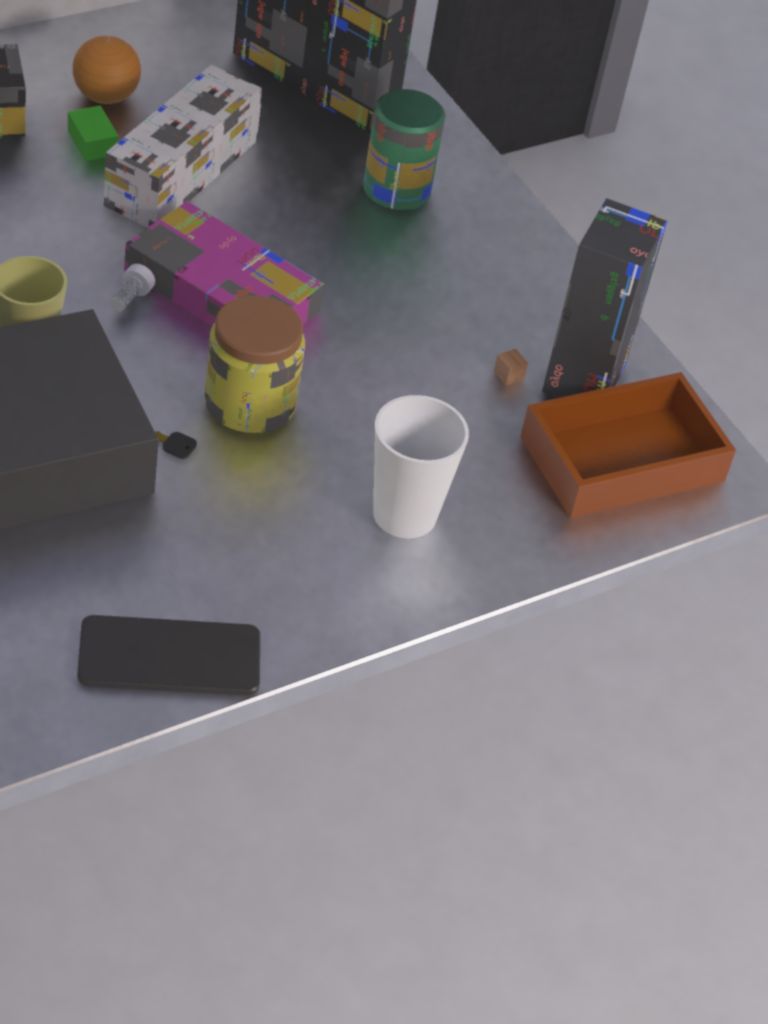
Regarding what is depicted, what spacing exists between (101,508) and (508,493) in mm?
384

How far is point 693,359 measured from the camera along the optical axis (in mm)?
3265

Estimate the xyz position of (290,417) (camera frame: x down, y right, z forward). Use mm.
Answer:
(-90, -89, 2087)

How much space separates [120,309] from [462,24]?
4.272 ft

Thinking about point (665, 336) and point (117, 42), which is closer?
point (117, 42)

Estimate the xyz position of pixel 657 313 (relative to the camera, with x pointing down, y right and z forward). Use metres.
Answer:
(-0.303, 0.417, 3.326)

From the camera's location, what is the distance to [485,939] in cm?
253.4

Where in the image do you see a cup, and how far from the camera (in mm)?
(410, 480), 1941 mm

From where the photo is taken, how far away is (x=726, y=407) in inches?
126.11

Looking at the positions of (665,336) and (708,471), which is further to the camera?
(665,336)

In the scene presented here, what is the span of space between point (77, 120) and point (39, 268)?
30.6 cm

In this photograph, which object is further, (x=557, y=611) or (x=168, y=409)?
(x=557, y=611)

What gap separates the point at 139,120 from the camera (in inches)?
93.61

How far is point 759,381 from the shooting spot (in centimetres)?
325.1

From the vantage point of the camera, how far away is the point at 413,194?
2.31 meters

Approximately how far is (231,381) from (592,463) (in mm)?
359

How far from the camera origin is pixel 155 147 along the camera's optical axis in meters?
2.23

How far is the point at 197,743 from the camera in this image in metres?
2.67
